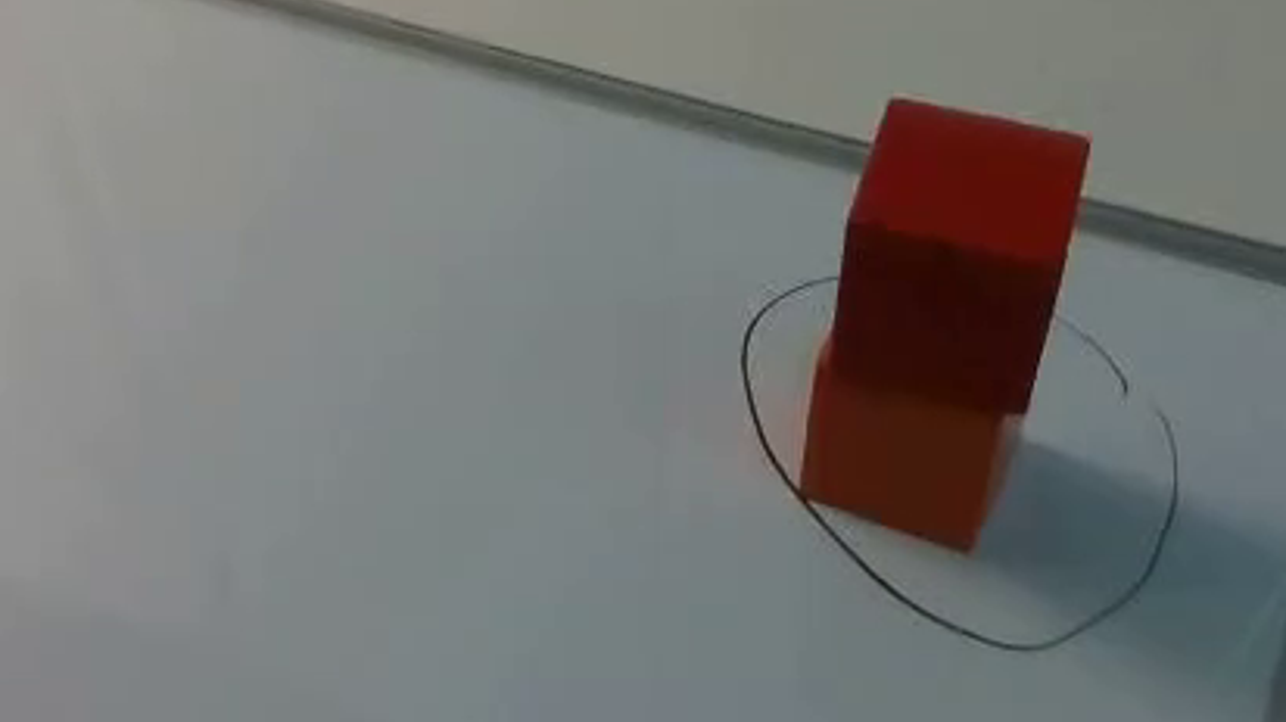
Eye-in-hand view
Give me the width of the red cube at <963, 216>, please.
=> 48 millimeters
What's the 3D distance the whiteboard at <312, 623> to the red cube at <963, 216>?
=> 189 millimeters
